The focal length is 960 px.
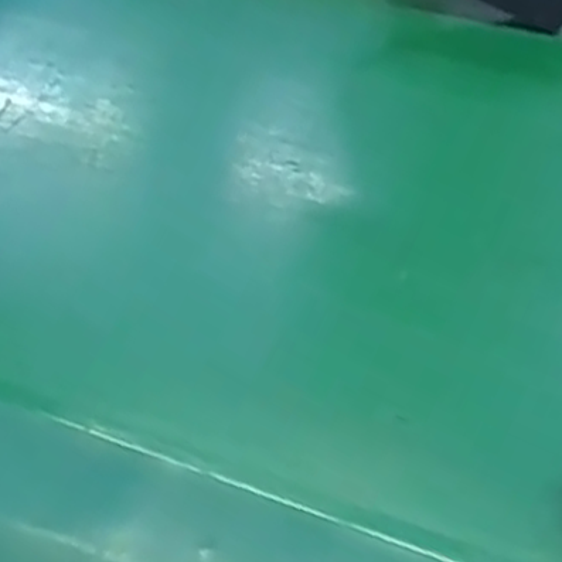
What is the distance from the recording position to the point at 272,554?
37.9cm

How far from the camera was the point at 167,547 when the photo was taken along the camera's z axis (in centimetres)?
38.7

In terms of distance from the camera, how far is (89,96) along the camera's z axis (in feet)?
1.92

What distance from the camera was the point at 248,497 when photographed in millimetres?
397

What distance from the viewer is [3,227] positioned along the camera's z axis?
0.52 meters

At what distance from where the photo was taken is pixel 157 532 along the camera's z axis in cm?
39.3

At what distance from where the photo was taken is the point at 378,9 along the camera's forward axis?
2.306 feet

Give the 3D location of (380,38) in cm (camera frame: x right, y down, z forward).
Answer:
(7.2, -17.6, 70.4)

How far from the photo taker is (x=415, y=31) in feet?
2.30

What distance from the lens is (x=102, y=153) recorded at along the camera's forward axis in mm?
556
